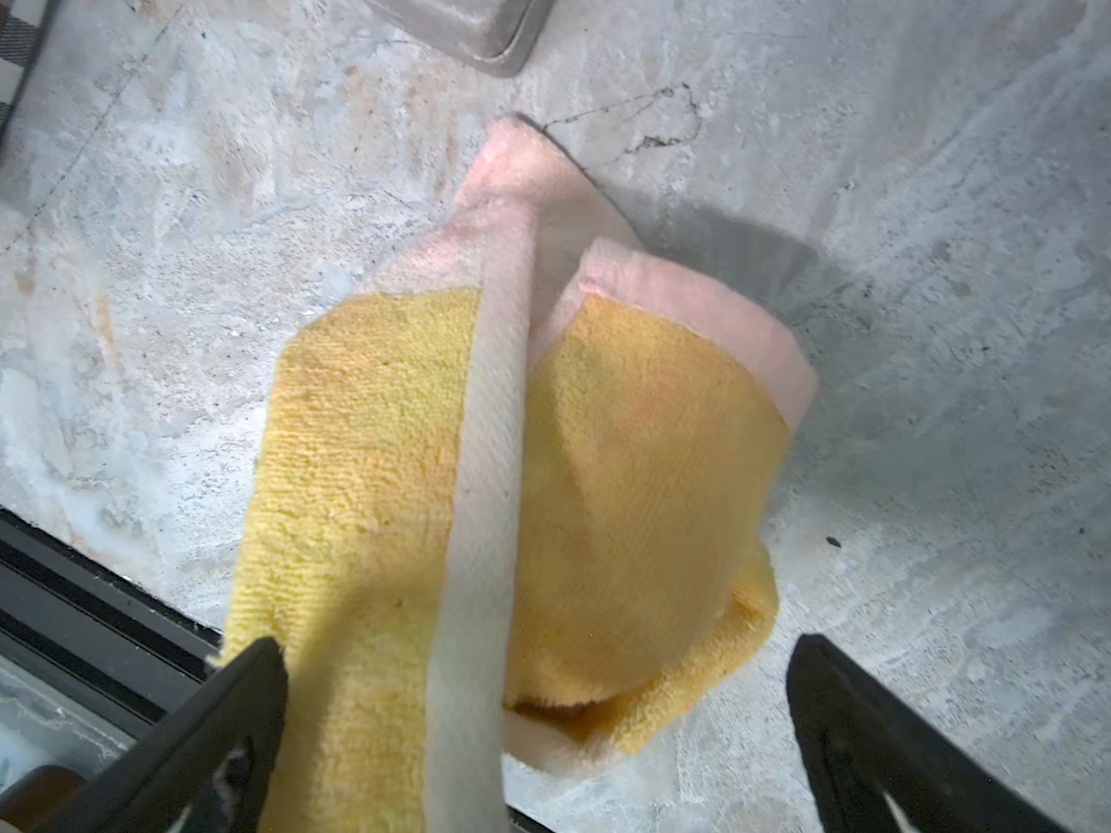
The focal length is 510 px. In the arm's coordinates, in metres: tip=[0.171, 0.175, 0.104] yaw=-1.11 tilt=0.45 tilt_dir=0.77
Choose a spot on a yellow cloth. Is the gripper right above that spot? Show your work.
Yellow cloth: at (638, 465)
Going straight down, the gripper lands at: (581, 510)
Offset right in the image ≈ 0.016 m
Offset up in the image ≈ 0.034 m
Image right, in the arm's axes = (cos(yaw), sin(yaw)) = (cos(-1.11), sin(-1.11)) = (0.445, -0.896)
Image up, in the arm's axes = (-sin(yaw), cos(yaw)) = (0.896, 0.445)
Move = offset right · image right + offset up · image up = 0.016 · (0.445, -0.896) + 0.034 · (0.896, 0.445) = (0.038, 0.001) m
Goal = tip + move = (0.171, 0.175) + (0.038, 0.001) = (0.209, 0.176) m
Length of the move = √(0.038² + 0.001²) = 0.038 m
Lined up (within 0.02 m)? 0.038 ≥ 0.02, so no
